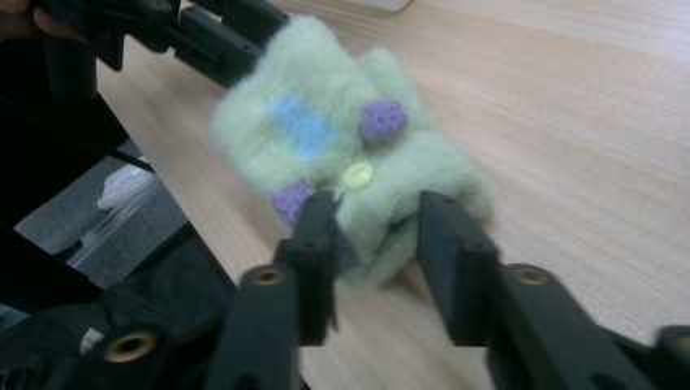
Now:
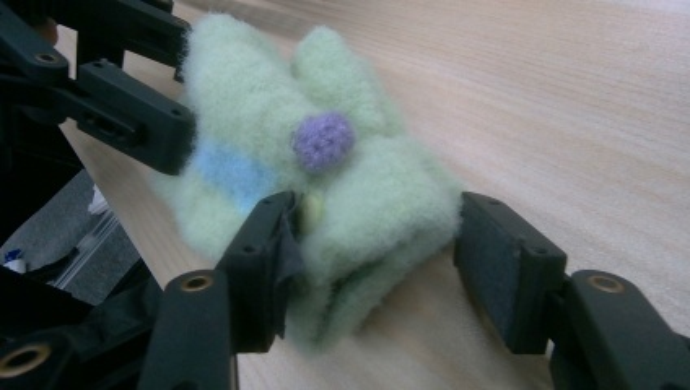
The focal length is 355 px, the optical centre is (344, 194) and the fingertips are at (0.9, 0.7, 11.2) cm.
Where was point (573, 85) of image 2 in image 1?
[578, 106]
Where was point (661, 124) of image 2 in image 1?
[646, 140]
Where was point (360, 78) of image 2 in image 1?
[410, 89]
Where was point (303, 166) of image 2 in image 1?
[364, 133]
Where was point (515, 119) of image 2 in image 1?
[529, 130]
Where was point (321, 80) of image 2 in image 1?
[379, 84]
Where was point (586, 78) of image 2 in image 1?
[589, 101]
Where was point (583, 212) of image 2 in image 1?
[581, 203]
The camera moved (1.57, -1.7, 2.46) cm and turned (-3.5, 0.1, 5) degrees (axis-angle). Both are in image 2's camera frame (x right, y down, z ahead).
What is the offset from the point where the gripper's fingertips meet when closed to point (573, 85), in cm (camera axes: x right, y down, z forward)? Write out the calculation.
Same point in image 1: (578, 106)
Lens distortion: small
With the camera's turn undone = (578, 106) rotated by (3.5, -0.1, -5) degrees = (572, 62)
Disparity in y = 62 - 85 = -23 px
Pixels from centre = 62 - 194 = -132 px
Depth = (focal length × move down - pixels from centre × move ahead) / disparity = (355 × (-1.7) - (-132) × 2.46) / (-23) = (-603.5 - (-324.72)) / (-23) = -278.78 / (-23) = 12.1 cm
Right of the camera = (x - centre x) × depth / focal length = (573 - 344) × 12.1 / 355 = 7.8 cm
Down from the camera = (y - centre y) × depth / focal length = (85 - 194) × 12.1 / 355 = -3.7 cm
Offset = (right, down, depth) - fingertips = (7.8, -3.7, 12.1) - (0.9, 0.7, 11.2) = (6.9, -4.4, 0.9) cm
Would closing now pinch that exact spot? no
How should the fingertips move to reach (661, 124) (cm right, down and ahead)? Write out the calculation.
Same point in image 1: (646, 140)
Lens distortion: small
With the camera's turn undone = (646, 140) rotated by (3.5, -0.1, -5) degrees = (642, 91)
Disparity in y = 91 - 124 = -33 px
Pixels from centre = 91 - 194 = -103 px
Depth = (focal length × move down - pixels from centre × move ahead) / disparity = (355 × (-1.7) - (-103) × 2.46) / (-33) = (-603.5 - (-253.38)) / (-33) = -350.12 / (-33) = 10.6 cm
Right of the camera = (x - centre x) × depth / focal length = (661 - 344) × 10.6 / 355 = 9.5 cm
Down from the camera = (y - centre y) × depth / focal length = (124 - 194) × 10.6 / 355 = -2.1 cm
Offset = (right, down, depth) - fingertips = (9.5, -2.1, 10.6) - (0.9, 0.7, 11.2) = (8.6, -2.8, -0.6) cm
Would closing now pinch that exact spot? no
